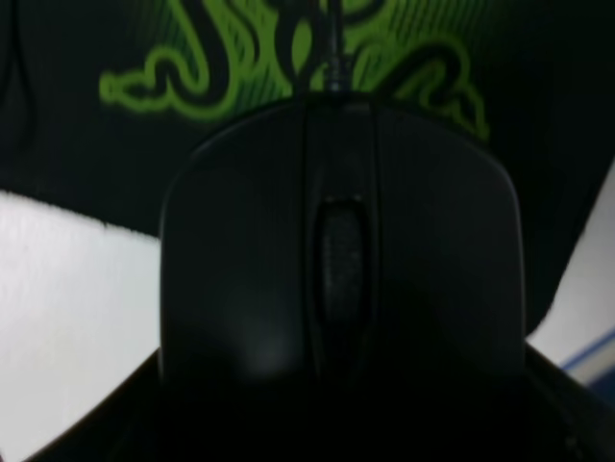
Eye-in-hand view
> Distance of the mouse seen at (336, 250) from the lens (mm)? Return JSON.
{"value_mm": 81}
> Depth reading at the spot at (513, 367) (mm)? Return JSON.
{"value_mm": 85}
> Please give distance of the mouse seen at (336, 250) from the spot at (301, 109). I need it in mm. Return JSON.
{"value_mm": 22}
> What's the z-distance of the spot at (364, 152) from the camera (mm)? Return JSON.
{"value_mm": 84}
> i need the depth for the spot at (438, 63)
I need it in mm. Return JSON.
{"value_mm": 233}
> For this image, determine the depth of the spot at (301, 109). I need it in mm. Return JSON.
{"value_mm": 87}
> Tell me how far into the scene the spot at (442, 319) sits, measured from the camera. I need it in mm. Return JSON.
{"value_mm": 82}
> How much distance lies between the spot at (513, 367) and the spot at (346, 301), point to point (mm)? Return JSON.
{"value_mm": 26}
